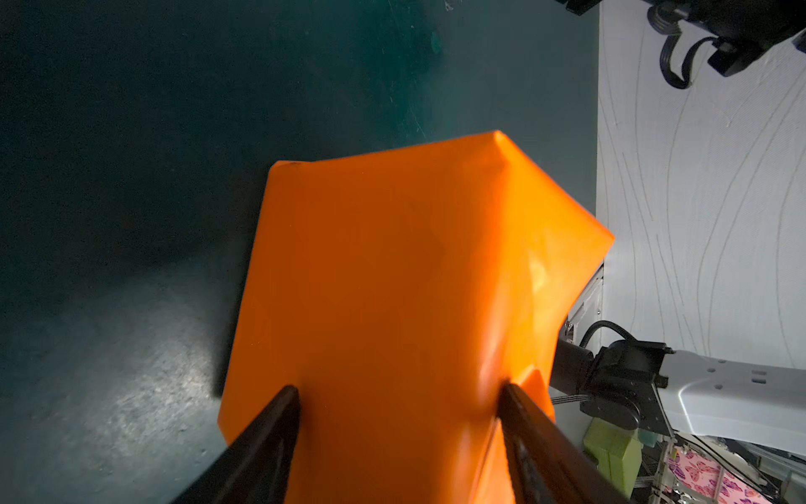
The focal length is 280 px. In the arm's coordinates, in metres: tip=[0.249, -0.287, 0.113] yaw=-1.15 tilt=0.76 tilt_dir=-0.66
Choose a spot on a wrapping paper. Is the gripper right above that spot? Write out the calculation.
Wrapping paper: at (392, 283)
Where the gripper would land: (400, 405)
Error right in the picture ≈ -0.005 m
Error up in the picture ≈ 0.041 m
Picture right, in the arm's axes = (cos(yaw), sin(yaw)) = (cos(-1.15), sin(-1.15)) = (0.408, -0.913)
Picture up, in the arm's axes = (-sin(yaw), cos(yaw)) = (0.913, 0.408)
Move = error right * picture right + error up * picture up = -0.005 * (0.408, -0.913) + 0.041 * (0.913, 0.408) = (0.035, 0.021) m
New position = tip + move = (0.249, -0.287) + (0.035, 0.021) = (0.284, -0.266) m
Distance to move = sqrt(0.035^2 + 0.021^2) = 0.041 m
Lined up (within 0.02 m)? 0.041 >= 0.02, so no
